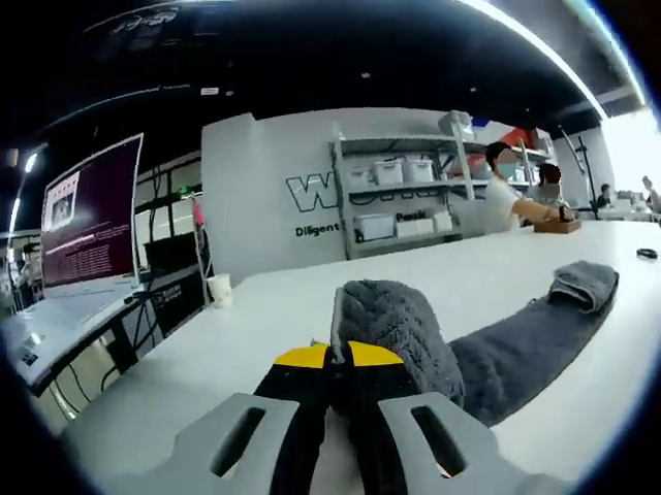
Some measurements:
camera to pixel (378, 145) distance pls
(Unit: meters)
2.342 m.
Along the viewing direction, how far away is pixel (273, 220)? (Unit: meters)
I'd say 2.617 m.
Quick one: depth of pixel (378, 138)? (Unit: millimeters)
Roughly 2106 mm.
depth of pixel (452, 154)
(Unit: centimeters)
Roughly 274.1 cm from the viewpoint.
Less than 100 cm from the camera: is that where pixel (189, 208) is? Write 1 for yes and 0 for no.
0
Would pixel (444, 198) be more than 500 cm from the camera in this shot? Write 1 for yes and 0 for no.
0
